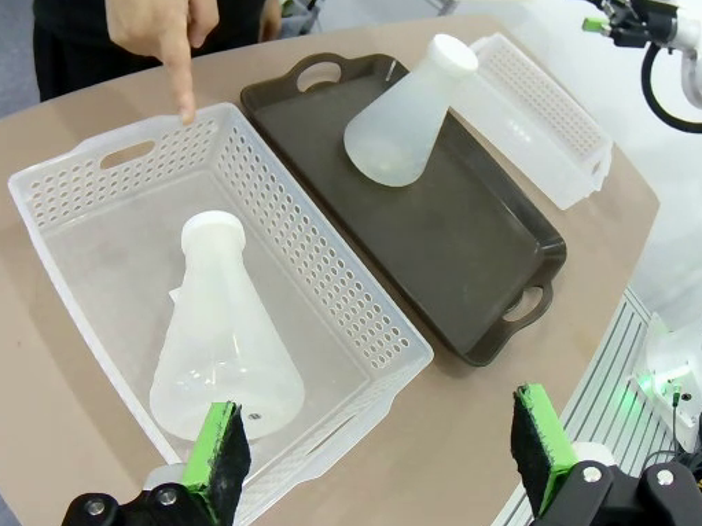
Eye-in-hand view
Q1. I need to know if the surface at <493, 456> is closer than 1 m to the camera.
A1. Yep

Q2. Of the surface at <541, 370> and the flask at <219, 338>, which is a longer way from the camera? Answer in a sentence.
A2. It's the surface at <541, 370>.

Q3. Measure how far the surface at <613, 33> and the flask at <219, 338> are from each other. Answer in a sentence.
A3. They're about 0.65 m apart.

